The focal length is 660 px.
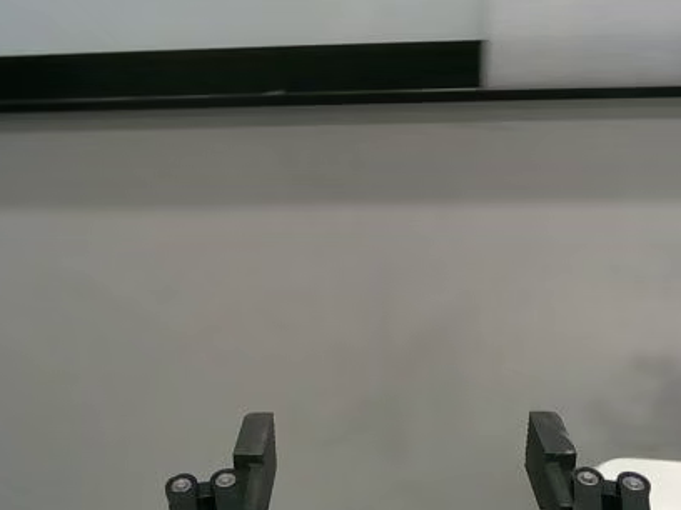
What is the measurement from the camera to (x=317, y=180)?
0.603m

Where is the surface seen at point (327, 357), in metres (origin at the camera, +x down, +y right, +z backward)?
(0.103, -0.012, -0.666)

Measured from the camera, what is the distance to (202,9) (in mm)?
558

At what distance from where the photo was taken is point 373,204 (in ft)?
1.983

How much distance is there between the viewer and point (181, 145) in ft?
1.971

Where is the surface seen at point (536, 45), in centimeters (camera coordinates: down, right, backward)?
(-18.7, 17.5, -57.2)

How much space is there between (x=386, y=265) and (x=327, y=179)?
9.9 centimetres

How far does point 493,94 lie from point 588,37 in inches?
4.33

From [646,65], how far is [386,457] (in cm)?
47.7

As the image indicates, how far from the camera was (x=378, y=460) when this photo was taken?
710 mm

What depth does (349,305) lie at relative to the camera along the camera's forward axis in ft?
2.108

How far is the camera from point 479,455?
2.392 feet

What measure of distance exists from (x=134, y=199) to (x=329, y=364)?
251 millimetres

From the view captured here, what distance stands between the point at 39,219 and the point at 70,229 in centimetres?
3.1

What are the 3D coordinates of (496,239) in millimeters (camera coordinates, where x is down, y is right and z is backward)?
(-15, 152, -632)

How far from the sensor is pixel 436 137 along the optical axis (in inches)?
23.06

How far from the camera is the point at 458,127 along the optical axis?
1.928ft

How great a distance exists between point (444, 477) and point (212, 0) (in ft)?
1.826
